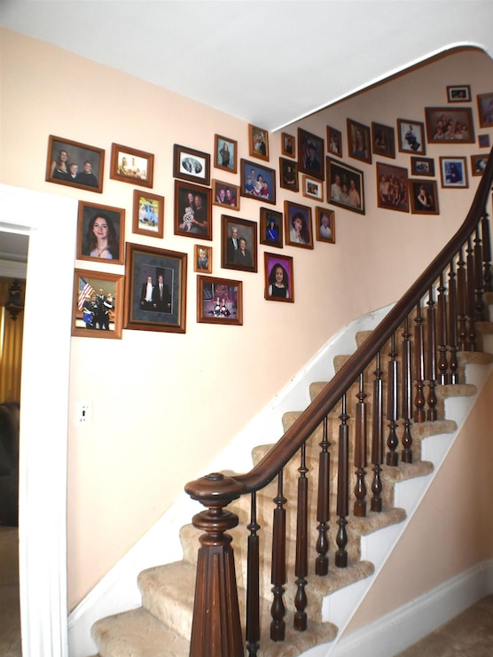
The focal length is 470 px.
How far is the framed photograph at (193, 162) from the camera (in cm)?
258.8
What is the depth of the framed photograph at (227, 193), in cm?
271.1
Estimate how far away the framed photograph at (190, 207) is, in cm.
256.8
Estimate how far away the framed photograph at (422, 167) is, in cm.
380.1
